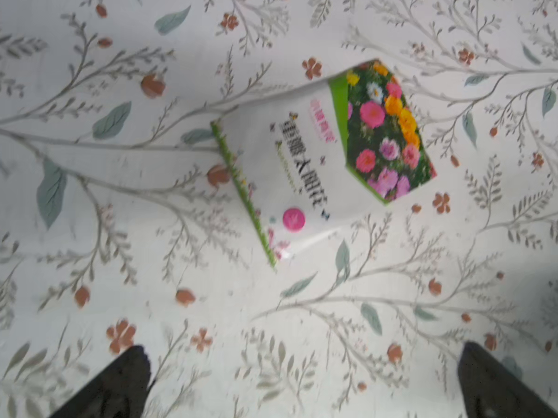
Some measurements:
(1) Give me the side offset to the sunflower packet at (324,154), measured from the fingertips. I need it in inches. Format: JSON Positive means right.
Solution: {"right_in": 0.8}
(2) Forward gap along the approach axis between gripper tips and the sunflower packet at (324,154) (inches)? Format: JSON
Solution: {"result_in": 6.1}
